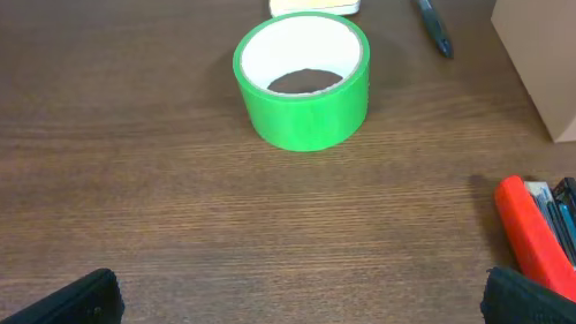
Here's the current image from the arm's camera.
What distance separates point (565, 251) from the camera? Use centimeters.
18 cm

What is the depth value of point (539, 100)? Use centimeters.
25 cm

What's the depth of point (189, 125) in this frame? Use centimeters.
29 cm

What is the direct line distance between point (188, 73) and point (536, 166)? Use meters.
0.27 m

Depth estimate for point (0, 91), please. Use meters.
0.35 m

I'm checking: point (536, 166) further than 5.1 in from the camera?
Yes

